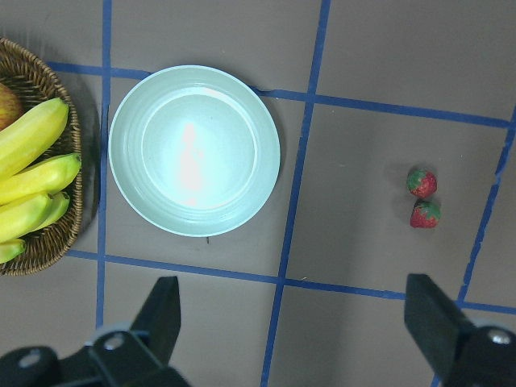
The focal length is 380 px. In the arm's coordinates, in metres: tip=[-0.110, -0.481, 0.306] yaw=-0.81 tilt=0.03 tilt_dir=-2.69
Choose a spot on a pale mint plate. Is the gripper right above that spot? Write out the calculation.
Pale mint plate: pixel (194, 144)
Spot straight below the gripper: (281, 165)
Offset right in the image ≈ -0.102 m
Offset up in the image ≈ 0.028 m
Image right, in the arm's axes = (cos(yaw), sin(yaw)) = (cos(-0.81), sin(-0.81)) = (0.689, -0.724)
Image up, in the arm's axes = (-sin(yaw), cos(yaw)) = (0.724, 0.689)
Move = offset right × image right + offset up × image up = -0.102 × (0.689, -0.724) + 0.028 × (0.724, 0.689) = (-0.050, 0.093) m
Goal = tip + move = (-0.110, -0.481) + (-0.050, 0.093) = (-0.160, -0.388) m
Distance to move = √((-0.050)² + 0.093²) = 0.106 m
Lined up (within 0.02 m)? 0.106 ≥ 0.02, so no
